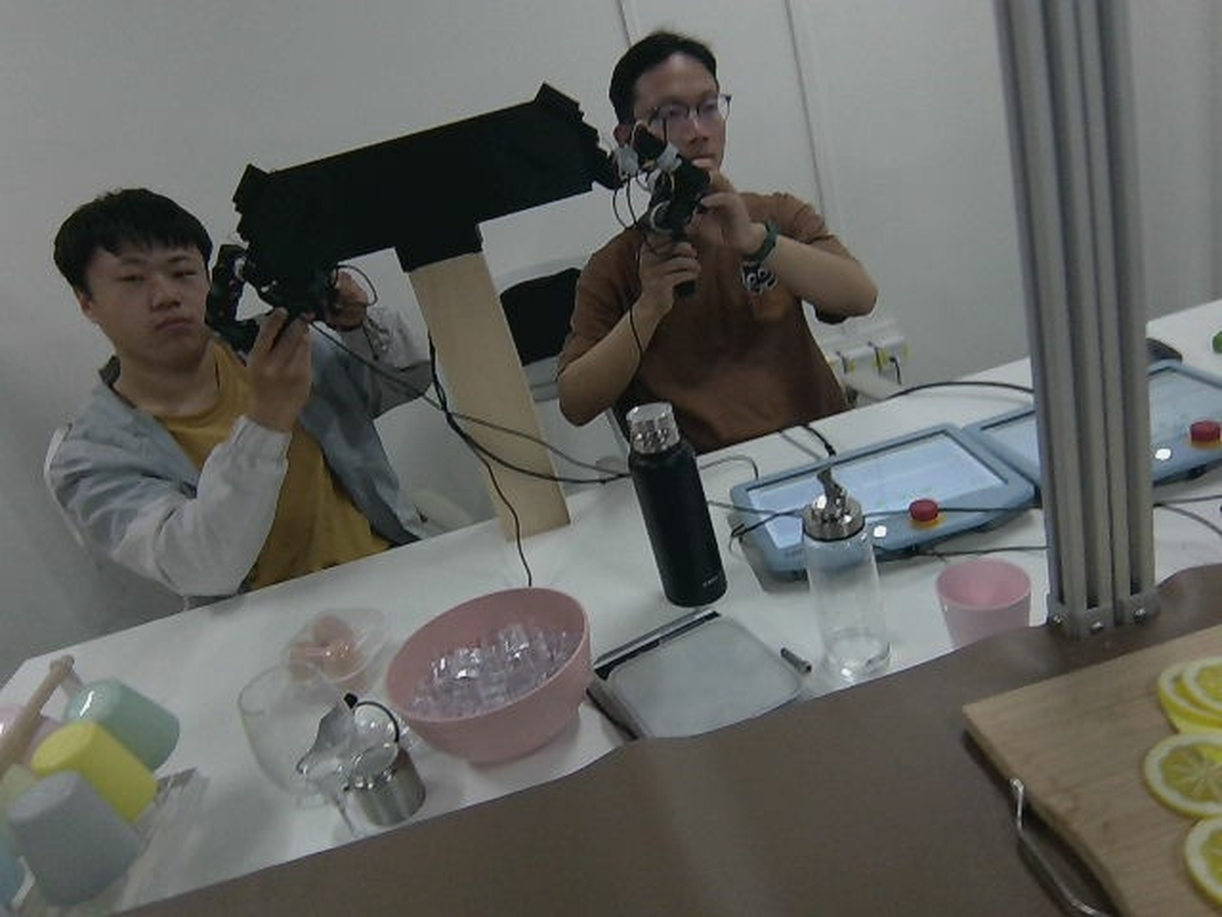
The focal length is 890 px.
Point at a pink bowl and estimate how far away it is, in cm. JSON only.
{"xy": [510, 730], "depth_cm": 73.5}
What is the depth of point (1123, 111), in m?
0.491
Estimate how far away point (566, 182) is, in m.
1.063
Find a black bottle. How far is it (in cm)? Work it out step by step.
Location: (669, 486)
Edges: (643, 513), (704, 497)
Apparent size = sqrt((704 - 643)^2 + (513 - 497)^2) = 63 px
Real size: about 6.6 cm
Depth = focal length * real size / apparent size = 890 * 6.6 / 63 = 93.2 cm
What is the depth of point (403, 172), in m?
1.026
